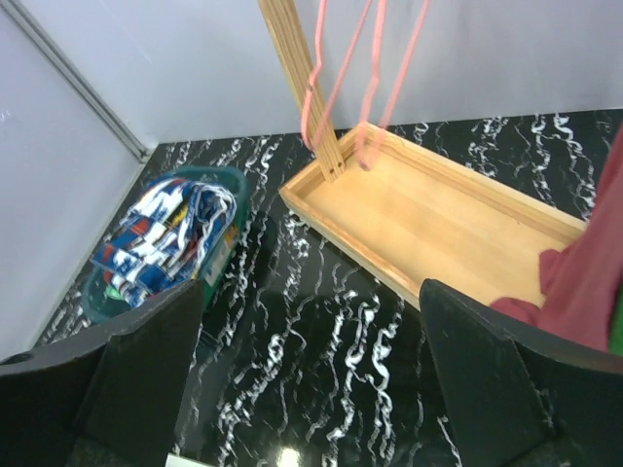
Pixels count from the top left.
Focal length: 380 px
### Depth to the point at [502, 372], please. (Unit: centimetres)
8.4 cm

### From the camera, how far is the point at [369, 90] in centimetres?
77.7 cm

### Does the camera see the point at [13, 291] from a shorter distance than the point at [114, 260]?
no

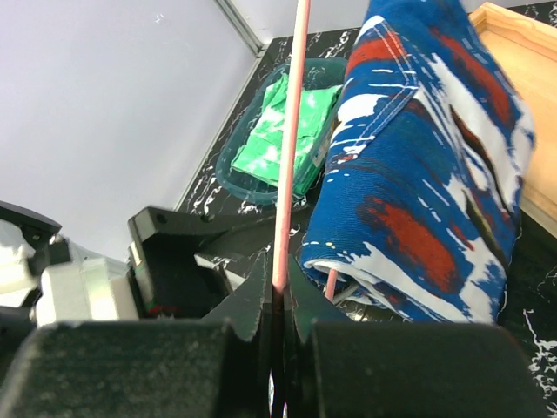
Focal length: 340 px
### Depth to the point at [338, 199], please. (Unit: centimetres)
19.5 cm

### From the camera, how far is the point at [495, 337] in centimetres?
3.3 cm

